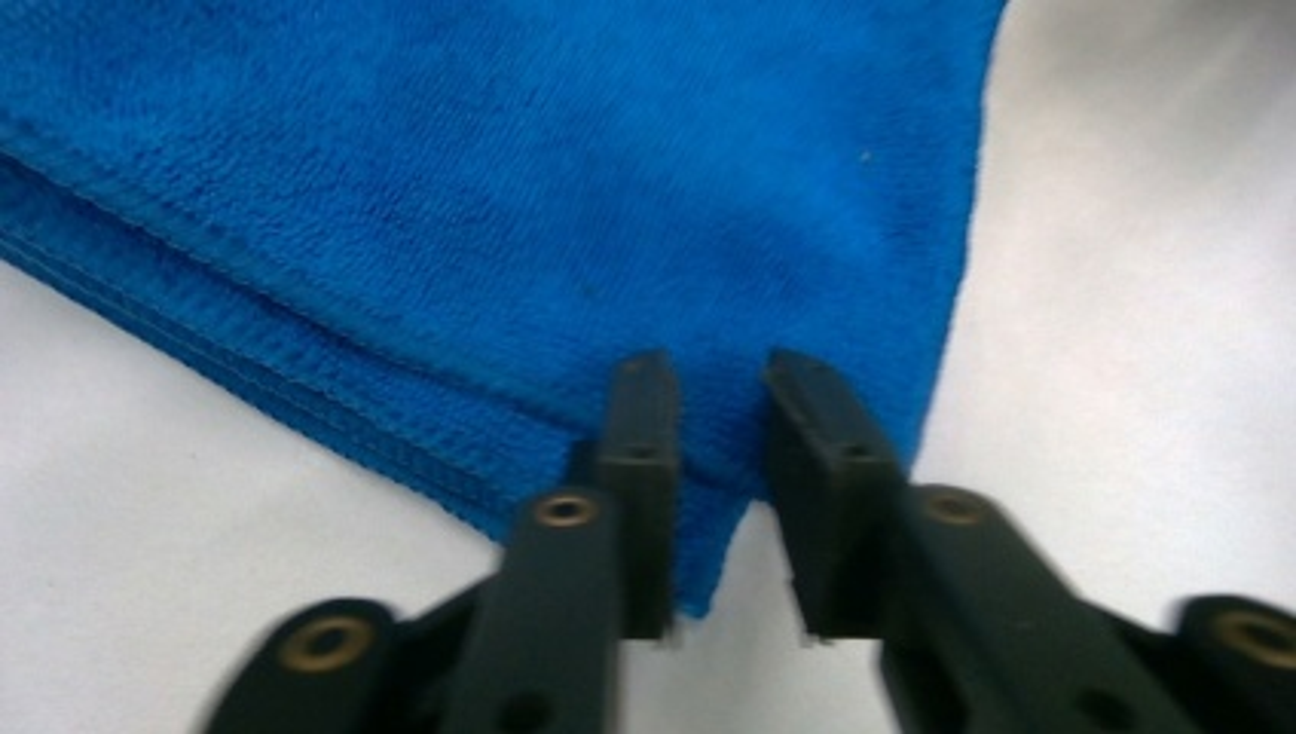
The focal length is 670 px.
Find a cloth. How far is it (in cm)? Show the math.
Location: (536, 200)
Edge pixels: (90, 308), (952, 308)
Size in the image = 952 - 90 = 862 px
Actual size ≈ 14.4 cm
Depth = focal length * actual size / size in the image = 670 * 14.4 / 862 = 11.2 cm
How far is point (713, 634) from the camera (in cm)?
10.9
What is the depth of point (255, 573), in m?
0.103
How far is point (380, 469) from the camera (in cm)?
10.5
